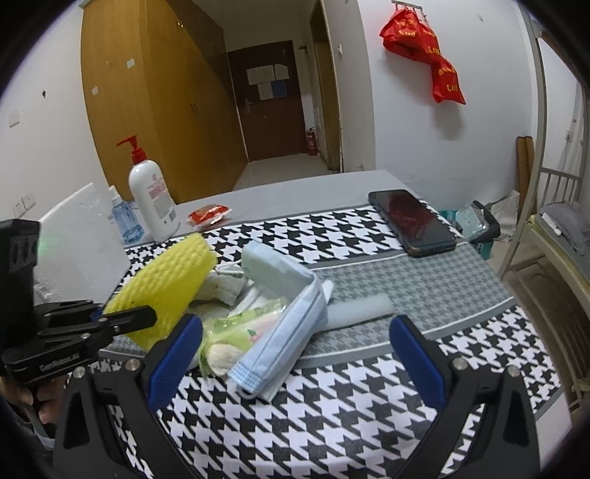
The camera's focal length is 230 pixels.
which farther the mask at pixel [284, 332] or the surface at [432, 105]:
the surface at [432, 105]
depth at the houndstooth table at pixel [332, 435]:
115 millimetres
pixel of the black phone:
[413, 221]
pixel of the packet:
[243, 328]
the surface at [294, 415] range from camera:
131 millimetres
nearer the camera, the surface at [212, 158] or the surface at [297, 164]:
the surface at [212, 158]
